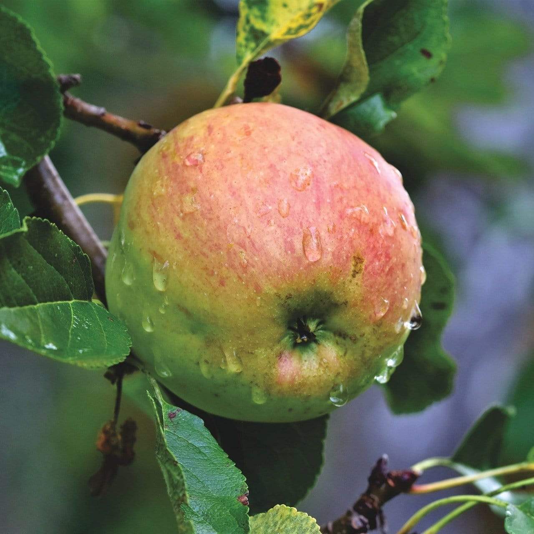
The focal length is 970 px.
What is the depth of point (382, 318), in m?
0.20
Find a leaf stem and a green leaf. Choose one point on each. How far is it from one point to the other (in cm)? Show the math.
Leaf stem: pixel (98, 198), depth ~ 25.6 cm
Green leaf: pixel (426, 345), depth ~ 25.7 cm
Offset across the image ~ 9.5 cm
Depth offset = 25.7 - 25.6 = 0.1 cm
Distance = sqrt(offset across the image**2 + depth offset**2) = sqrt(9.5**2 + 0.1**2) = 9.5 cm
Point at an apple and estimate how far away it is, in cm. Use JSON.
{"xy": [266, 263], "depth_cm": 19.3}
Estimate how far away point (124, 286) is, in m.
0.21
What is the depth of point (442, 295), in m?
0.25
